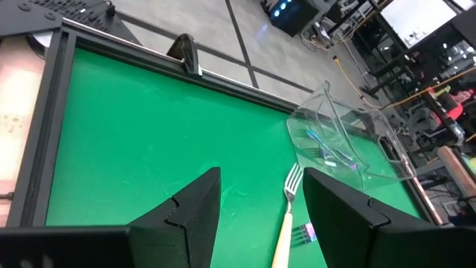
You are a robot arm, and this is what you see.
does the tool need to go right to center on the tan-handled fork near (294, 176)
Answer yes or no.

Yes

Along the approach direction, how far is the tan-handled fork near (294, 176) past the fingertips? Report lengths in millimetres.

Close to 257 mm.

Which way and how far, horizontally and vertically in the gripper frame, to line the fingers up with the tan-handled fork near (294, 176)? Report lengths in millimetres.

The gripper should go 79 mm to the right and 143 mm down.

